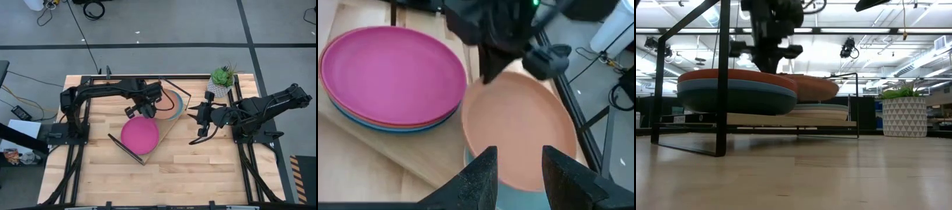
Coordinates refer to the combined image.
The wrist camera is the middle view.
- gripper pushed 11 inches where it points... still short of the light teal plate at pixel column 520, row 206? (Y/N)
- N.
